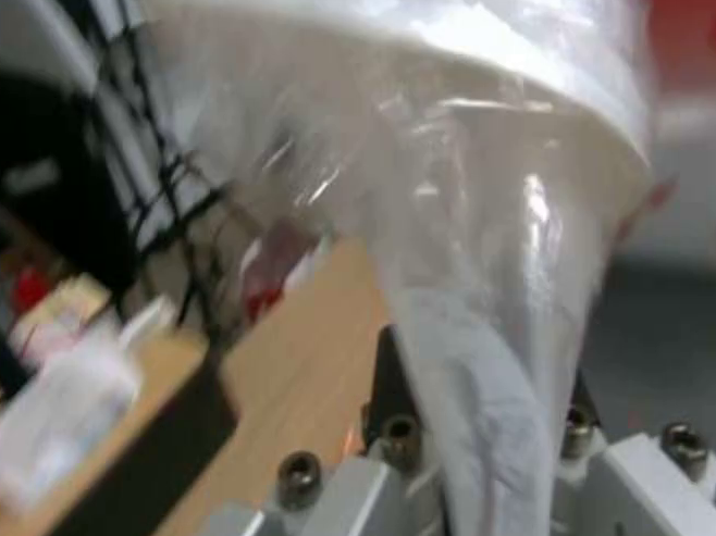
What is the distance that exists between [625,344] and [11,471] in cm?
53.8

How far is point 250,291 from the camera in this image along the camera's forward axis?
5.508 feet

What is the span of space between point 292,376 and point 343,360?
0.061 m

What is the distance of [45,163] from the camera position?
2165 mm

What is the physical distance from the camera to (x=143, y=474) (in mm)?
508

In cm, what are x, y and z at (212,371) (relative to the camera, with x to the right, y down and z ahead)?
(-14.3, 7.8, 55.0)

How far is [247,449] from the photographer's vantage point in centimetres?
55.9

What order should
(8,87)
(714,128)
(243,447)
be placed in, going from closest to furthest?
(714,128)
(243,447)
(8,87)

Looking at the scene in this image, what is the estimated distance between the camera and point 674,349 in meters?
0.453

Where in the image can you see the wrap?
[485,229]

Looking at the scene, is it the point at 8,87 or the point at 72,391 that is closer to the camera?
the point at 72,391

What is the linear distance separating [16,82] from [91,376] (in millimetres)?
1965

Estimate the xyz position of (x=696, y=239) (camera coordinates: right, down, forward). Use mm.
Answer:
(320, -20, 464)

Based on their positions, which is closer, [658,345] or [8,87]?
[658,345]

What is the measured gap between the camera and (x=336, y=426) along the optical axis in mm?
538

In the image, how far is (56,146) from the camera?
2.127m

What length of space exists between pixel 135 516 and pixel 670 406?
482 mm

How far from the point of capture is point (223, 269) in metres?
2.217
